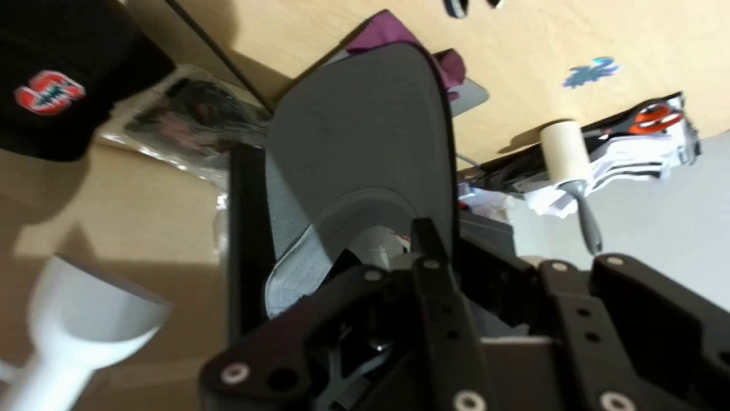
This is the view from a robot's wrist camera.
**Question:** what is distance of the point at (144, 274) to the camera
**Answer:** Around 61.1 cm.

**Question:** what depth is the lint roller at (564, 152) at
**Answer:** Around 70.7 cm.

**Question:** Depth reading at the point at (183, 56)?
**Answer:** Around 46.8 cm.

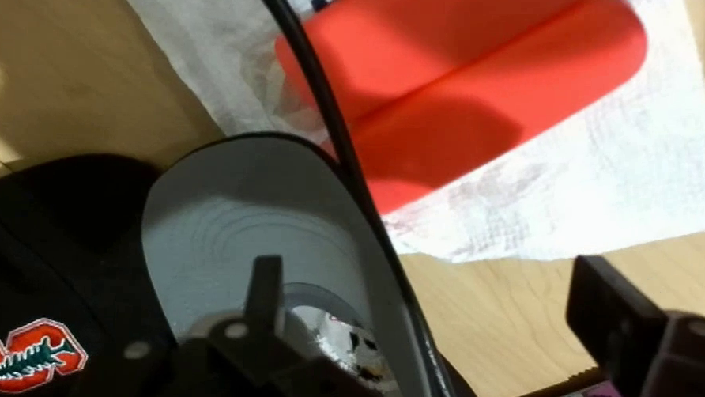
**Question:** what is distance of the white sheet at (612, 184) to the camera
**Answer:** Around 23.9 cm.

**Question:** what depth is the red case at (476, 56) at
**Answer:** Around 20.3 cm.

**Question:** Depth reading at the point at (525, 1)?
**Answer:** Around 18.9 cm.

